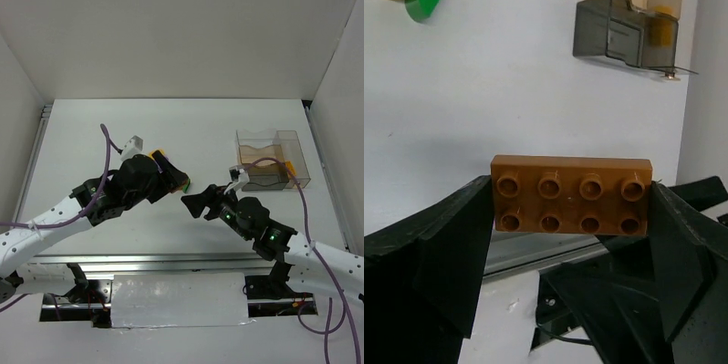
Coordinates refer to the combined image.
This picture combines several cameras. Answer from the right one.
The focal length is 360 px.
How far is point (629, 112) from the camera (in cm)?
58.8
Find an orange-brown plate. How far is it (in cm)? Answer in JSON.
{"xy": [571, 191], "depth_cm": 13.9}
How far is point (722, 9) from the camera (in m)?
0.717
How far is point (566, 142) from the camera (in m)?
0.499
